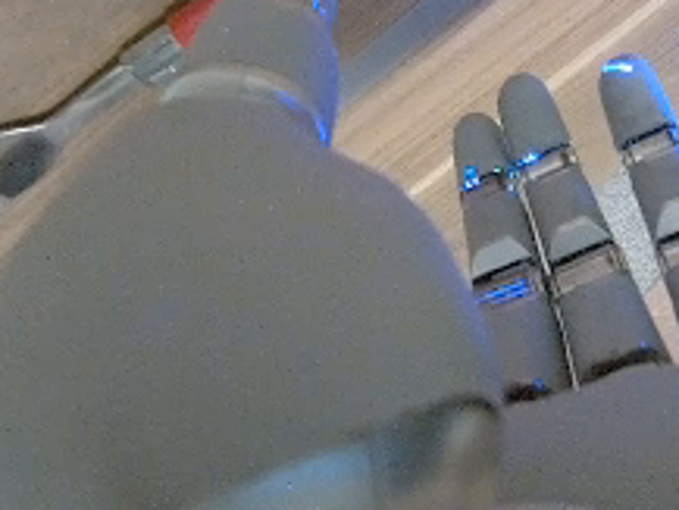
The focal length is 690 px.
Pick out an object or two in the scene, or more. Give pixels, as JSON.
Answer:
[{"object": "fork", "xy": [148, 76]}]

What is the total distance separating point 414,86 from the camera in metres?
0.252

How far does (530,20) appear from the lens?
0.250 metres

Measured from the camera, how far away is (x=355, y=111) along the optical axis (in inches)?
9.76

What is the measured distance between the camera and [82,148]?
0.202m

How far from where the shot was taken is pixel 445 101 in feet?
0.890

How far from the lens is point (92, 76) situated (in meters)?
0.184

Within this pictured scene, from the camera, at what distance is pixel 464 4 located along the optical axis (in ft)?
0.736
